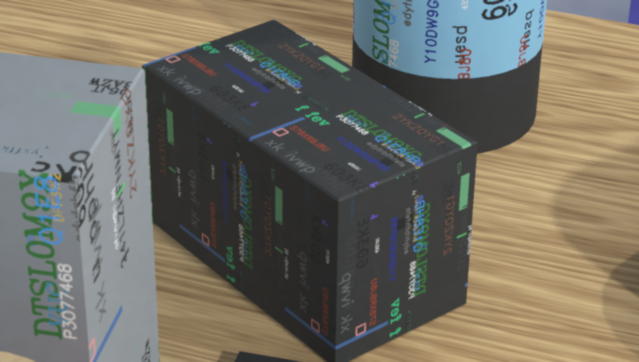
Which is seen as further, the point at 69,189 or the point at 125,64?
the point at 125,64

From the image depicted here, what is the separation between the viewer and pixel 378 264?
2.051 feet

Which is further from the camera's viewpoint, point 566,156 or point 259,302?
point 566,156

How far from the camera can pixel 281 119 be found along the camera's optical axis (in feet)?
2.11

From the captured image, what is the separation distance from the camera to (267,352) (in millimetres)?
645

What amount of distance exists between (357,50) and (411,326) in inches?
6.57

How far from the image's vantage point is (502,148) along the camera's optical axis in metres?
0.77

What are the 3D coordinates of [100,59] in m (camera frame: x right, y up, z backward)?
(-0.109, 0.060, -0.840)

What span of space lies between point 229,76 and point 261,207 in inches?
2.40

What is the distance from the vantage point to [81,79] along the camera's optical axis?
0.48 m

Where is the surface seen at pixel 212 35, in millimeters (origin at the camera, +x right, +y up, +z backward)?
(-55, 75, -864)

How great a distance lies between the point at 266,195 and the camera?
63.4 cm

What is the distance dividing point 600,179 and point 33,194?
36.7 centimetres

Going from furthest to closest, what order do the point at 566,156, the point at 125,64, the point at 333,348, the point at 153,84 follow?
the point at 125,64, the point at 566,156, the point at 153,84, the point at 333,348

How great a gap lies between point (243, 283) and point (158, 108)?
0.08 meters

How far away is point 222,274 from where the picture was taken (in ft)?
2.24

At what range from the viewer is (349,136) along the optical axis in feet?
2.07
